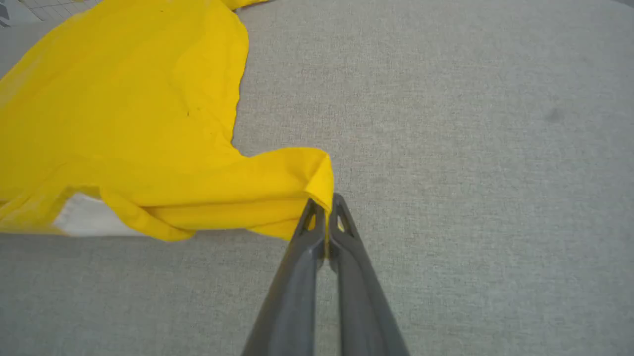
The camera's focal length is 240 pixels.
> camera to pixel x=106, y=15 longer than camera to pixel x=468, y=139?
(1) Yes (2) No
1
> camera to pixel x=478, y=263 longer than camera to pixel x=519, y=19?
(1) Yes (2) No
2
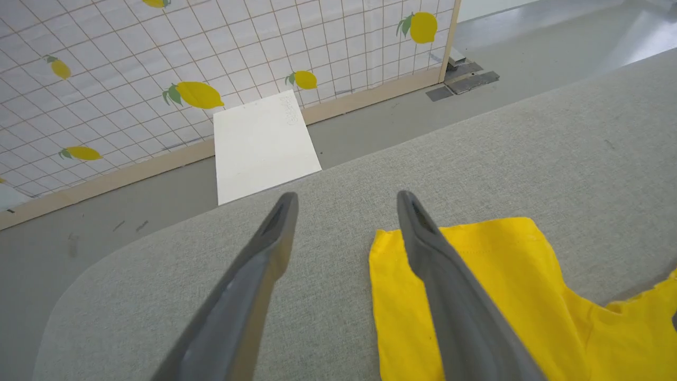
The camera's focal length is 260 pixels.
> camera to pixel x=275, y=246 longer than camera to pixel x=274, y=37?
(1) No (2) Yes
1
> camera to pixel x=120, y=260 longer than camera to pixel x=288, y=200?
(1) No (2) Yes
2
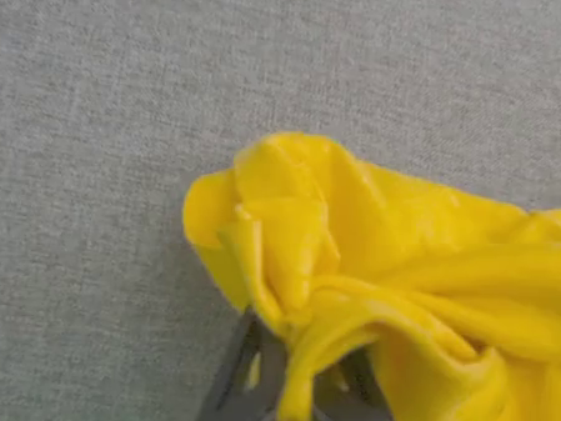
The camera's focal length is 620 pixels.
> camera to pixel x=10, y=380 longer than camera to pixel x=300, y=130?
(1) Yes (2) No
2
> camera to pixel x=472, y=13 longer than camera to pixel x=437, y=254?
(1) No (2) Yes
2
